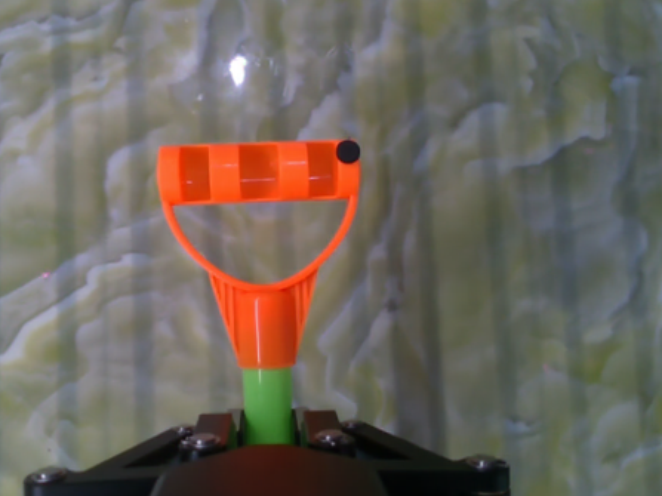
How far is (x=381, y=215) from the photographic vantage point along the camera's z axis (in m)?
0.38

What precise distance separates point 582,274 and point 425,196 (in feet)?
0.33

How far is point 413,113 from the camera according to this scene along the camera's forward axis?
388 mm

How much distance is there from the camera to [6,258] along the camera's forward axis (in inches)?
13.81

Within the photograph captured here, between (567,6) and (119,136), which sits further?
(567,6)

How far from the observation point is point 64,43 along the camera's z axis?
0.36 m

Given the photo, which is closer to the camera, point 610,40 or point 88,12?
point 88,12

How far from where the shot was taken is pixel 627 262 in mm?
398

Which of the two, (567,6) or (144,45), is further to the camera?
(567,6)

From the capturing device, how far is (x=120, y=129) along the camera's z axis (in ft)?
1.20

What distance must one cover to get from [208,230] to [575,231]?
209 millimetres

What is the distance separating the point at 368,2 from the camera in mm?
389

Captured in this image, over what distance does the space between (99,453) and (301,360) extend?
11.8 centimetres

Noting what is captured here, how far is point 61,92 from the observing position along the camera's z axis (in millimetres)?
361

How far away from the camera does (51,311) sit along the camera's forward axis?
35.2cm

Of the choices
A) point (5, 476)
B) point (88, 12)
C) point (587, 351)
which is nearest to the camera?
point (5, 476)

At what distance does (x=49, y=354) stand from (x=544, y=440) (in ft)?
0.90

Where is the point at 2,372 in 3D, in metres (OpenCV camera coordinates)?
(-0.175, 0.066, 0.346)

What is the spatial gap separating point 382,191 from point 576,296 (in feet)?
0.41

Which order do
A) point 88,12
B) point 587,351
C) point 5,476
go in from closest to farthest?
point 5,476, point 88,12, point 587,351

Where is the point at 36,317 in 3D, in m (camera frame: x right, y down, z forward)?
(-0.158, 0.038, 0.351)

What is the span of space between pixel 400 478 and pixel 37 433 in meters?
0.29

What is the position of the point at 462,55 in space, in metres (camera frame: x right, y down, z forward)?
(0.076, -0.112, 0.395)
